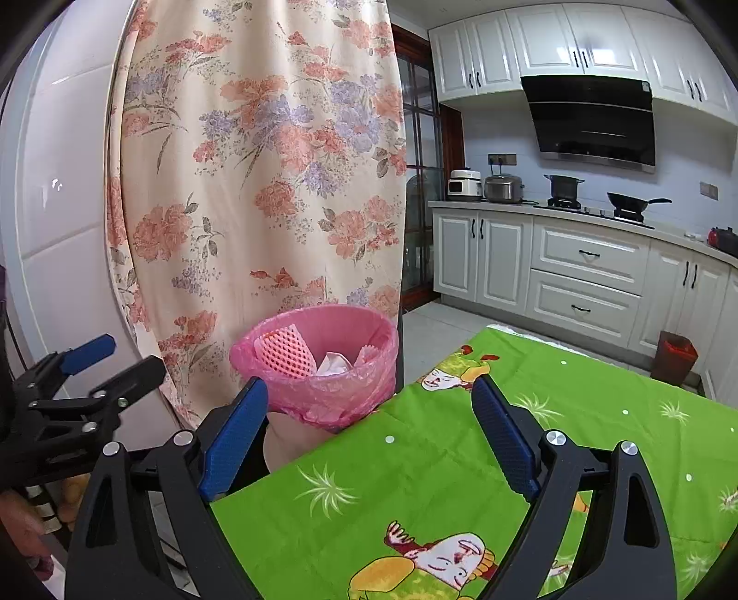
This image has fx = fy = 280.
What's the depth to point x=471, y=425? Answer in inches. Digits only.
12.3
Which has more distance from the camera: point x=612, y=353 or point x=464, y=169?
point x=464, y=169
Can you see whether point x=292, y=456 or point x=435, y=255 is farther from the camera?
point x=435, y=255
